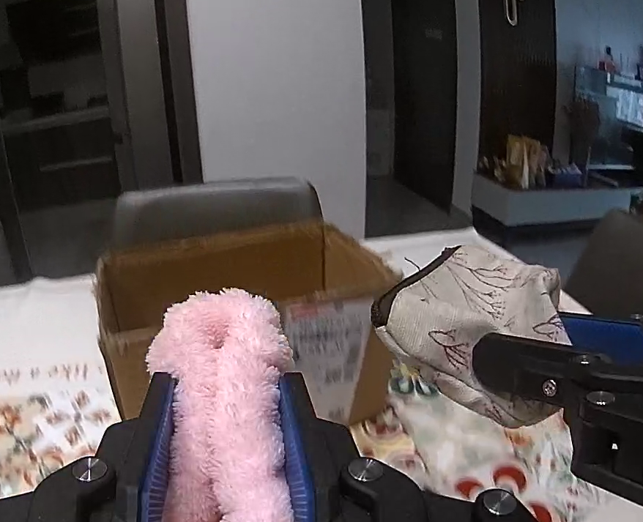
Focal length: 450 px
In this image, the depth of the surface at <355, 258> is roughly 41.2 centimeters.
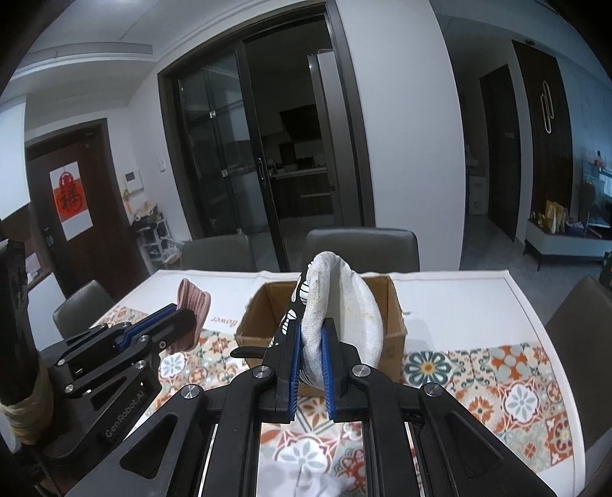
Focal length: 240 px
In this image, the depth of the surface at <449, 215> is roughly 122.9 centimeters.
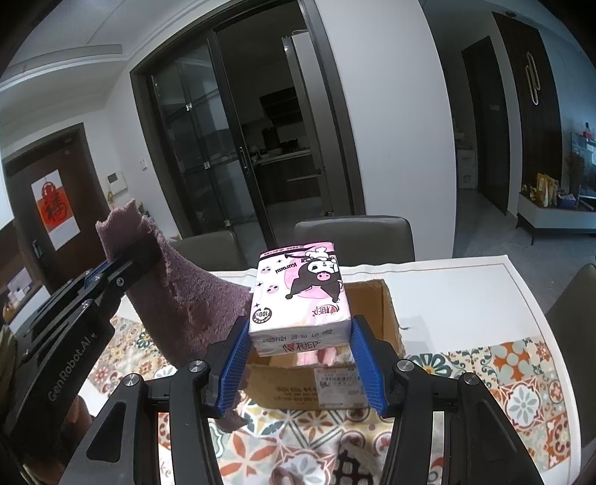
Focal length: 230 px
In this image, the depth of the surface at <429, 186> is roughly 117.6 centimeters.
